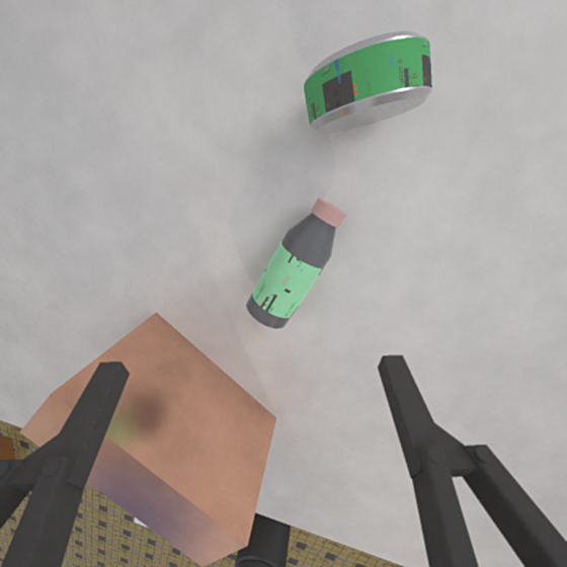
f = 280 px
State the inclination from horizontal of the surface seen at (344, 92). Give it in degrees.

24

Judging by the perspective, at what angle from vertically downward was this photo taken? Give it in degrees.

22

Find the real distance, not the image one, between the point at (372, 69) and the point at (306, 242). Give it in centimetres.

12.5

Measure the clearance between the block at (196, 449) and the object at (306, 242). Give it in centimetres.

11.1

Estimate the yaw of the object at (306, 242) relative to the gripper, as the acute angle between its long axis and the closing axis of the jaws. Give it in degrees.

60

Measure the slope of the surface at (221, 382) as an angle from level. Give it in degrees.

90

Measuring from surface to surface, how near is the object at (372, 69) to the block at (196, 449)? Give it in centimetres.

26.9

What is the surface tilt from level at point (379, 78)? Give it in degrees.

5

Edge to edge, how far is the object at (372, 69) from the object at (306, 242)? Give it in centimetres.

5.0

